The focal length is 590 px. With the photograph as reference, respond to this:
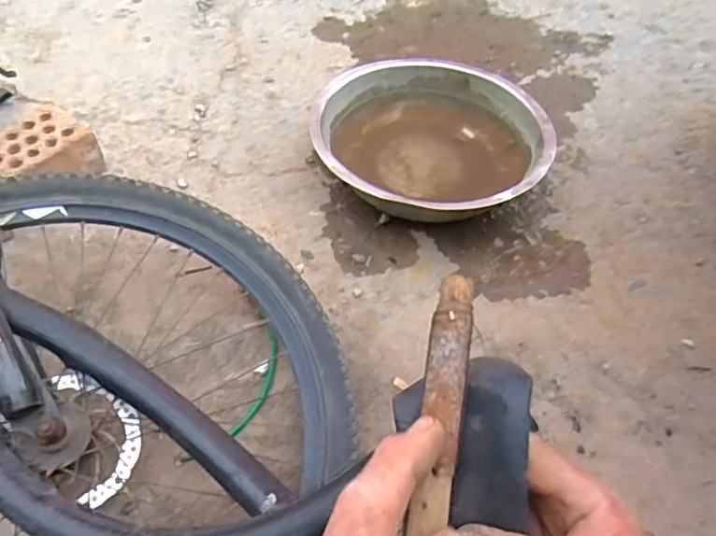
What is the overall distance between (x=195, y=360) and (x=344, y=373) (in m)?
0.219

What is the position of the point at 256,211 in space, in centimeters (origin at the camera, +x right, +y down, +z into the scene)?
(-16.4, -9.2, 95.3)

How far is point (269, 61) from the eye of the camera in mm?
1226

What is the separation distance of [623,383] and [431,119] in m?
0.563

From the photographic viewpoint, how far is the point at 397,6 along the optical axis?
136.4 centimetres

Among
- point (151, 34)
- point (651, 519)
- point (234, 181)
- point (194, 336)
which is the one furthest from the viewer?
point (151, 34)

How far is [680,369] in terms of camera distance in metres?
0.800

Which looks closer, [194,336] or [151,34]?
[194,336]

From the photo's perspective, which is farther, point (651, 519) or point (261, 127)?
point (261, 127)

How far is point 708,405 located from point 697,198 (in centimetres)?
39.9

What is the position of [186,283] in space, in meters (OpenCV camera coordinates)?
(-0.252, 0.023, 0.864)

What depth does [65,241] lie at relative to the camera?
36.04 inches

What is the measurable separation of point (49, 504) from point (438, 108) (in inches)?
34.16

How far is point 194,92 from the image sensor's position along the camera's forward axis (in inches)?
45.40

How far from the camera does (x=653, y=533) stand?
677mm

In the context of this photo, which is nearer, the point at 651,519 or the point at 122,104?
the point at 651,519

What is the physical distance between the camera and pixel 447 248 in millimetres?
920

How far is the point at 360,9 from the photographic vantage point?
1360mm

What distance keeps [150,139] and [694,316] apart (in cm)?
94.7

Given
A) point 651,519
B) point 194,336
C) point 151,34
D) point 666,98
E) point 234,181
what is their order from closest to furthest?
1. point 651,519
2. point 194,336
3. point 234,181
4. point 666,98
5. point 151,34

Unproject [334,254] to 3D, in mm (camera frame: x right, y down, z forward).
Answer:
(-37, -21, 909)

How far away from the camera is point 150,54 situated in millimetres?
1238

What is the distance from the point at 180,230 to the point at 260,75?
56.5 cm
